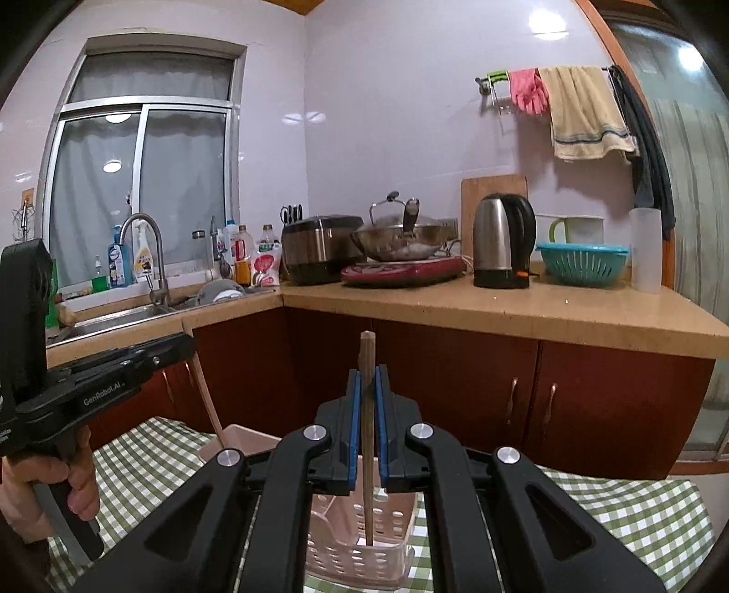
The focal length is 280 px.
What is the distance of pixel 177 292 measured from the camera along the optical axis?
3.314 ft

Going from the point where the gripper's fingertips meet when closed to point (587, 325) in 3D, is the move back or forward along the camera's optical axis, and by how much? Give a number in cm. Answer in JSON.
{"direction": "forward", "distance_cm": 18.9}

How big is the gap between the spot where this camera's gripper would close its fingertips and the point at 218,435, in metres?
0.185

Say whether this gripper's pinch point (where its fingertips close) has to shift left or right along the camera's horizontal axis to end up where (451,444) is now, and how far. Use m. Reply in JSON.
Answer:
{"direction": "right", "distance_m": 0.022}

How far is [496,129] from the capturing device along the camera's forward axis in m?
0.798

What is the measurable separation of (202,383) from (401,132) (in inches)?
48.70

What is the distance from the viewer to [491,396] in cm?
46.6

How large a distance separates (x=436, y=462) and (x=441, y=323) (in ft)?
1.480

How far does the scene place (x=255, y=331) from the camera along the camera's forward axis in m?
0.793

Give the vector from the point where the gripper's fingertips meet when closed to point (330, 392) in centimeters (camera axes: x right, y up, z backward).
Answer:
(-11.0, -21.3, -67.1)

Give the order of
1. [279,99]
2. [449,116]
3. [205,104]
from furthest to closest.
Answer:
1. [279,99]
2. [205,104]
3. [449,116]

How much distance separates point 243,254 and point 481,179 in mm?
1005

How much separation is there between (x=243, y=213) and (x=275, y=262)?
429mm

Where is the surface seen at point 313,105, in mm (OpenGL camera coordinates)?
(-332, 1253, -1378)

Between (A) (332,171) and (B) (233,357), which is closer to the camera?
(B) (233,357)

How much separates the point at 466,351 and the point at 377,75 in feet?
4.502

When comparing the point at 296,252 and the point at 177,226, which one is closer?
the point at 296,252

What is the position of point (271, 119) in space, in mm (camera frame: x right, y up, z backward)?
(-557, 1105, -1300)

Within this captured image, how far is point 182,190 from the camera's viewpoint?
1171 mm

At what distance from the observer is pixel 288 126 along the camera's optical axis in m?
1.387

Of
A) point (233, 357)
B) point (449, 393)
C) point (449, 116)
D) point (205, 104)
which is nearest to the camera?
point (449, 393)

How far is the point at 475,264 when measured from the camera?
0.664 metres

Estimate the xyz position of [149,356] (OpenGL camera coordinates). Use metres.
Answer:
(-0.139, -0.031, -0.137)

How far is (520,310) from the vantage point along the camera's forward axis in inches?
16.32

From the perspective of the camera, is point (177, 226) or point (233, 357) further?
point (177, 226)

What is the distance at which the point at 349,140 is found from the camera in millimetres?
1259

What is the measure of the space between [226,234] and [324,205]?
570mm
